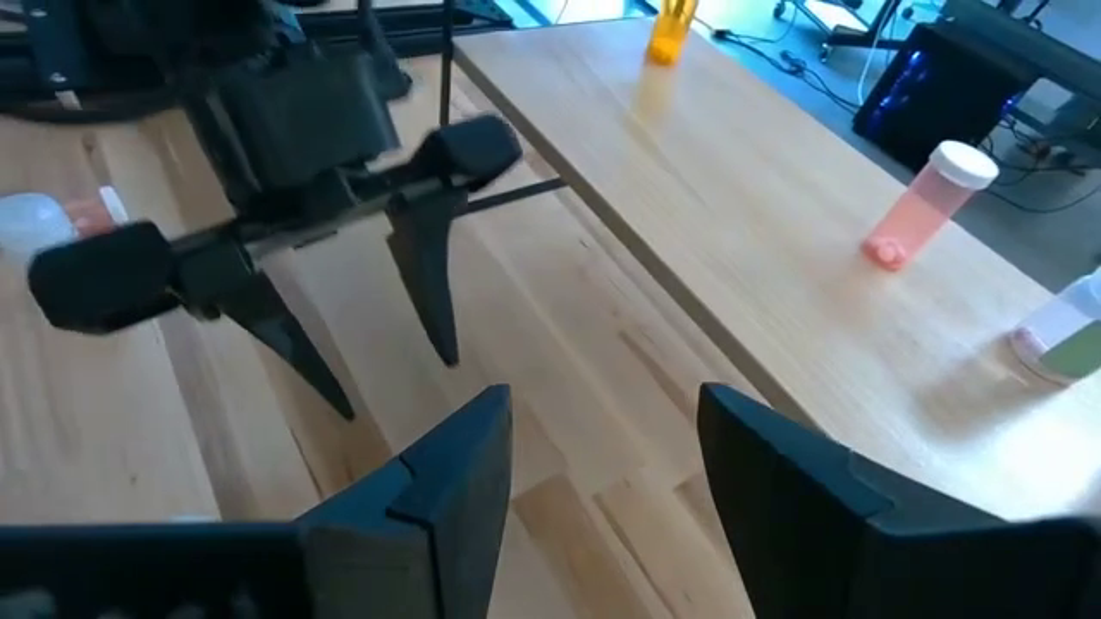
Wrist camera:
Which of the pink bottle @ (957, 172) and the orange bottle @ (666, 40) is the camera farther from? the orange bottle
